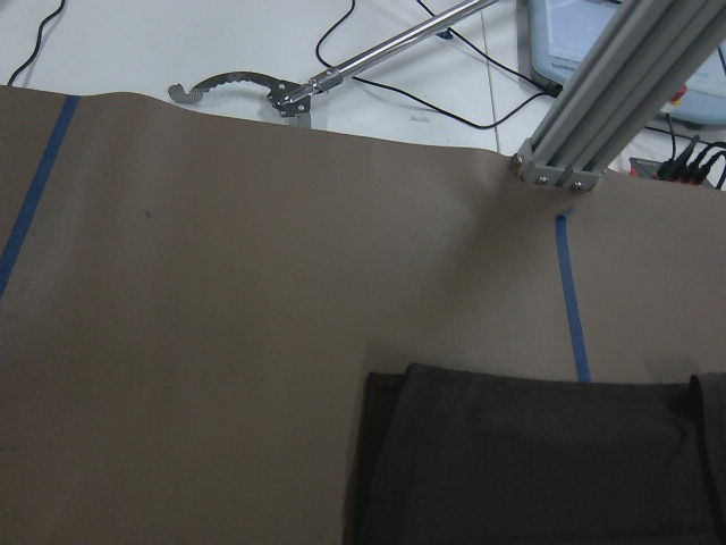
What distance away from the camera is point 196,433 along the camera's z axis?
1.037ft

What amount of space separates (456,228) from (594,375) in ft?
0.489

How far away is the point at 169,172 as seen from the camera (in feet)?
1.302

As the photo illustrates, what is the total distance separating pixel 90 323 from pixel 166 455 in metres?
0.099

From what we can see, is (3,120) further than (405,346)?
Yes

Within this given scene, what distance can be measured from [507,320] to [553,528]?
0.458ft

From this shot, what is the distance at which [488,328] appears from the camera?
15.15 inches

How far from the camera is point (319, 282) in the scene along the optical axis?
37.7cm

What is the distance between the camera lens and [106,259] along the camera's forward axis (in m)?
0.356

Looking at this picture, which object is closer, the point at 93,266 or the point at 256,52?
the point at 93,266

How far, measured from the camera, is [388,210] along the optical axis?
41.7cm

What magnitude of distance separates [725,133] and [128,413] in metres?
0.759

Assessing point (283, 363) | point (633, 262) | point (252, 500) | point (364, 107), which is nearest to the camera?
point (252, 500)

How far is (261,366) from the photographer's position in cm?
34.2

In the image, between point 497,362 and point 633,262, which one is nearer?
point 497,362

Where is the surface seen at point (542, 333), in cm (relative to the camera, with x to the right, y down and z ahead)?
(13.3, 4.3, 39.1)

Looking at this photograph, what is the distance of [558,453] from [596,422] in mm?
38

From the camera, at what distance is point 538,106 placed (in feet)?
2.170

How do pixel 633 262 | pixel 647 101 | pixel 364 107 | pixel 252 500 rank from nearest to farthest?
pixel 252 500 < pixel 647 101 < pixel 633 262 < pixel 364 107

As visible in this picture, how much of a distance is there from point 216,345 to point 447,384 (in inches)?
6.14

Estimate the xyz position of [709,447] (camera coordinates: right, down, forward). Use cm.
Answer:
(24.4, 12.2, 37.0)

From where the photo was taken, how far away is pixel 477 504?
1.064ft

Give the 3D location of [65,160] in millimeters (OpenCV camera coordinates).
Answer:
(-218, -84, 385)
